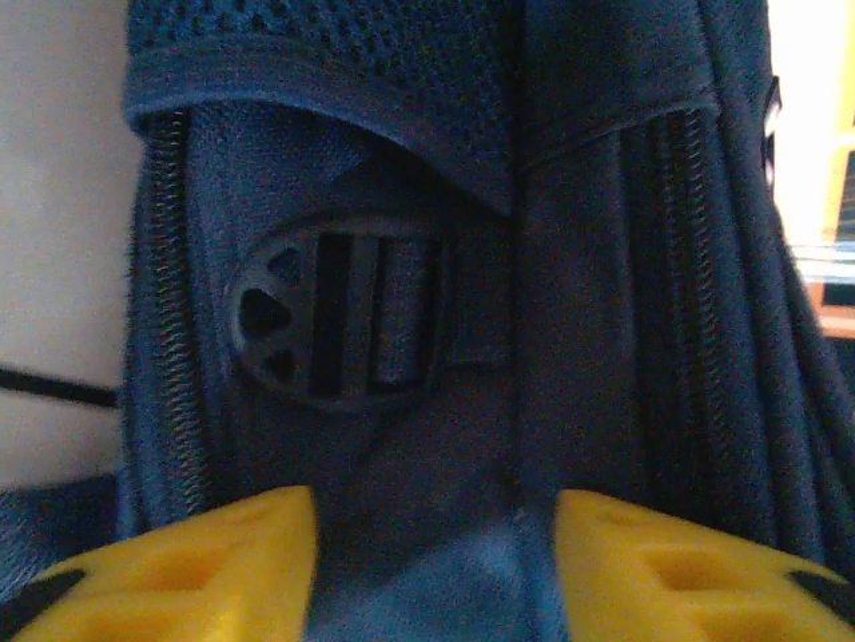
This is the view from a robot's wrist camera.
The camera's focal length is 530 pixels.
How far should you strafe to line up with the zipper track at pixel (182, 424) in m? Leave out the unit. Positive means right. -0.042
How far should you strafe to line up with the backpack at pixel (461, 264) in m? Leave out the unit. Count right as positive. +0.005
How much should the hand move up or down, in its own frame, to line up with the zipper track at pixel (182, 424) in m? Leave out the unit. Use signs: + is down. -0.019
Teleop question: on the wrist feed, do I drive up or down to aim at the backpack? up
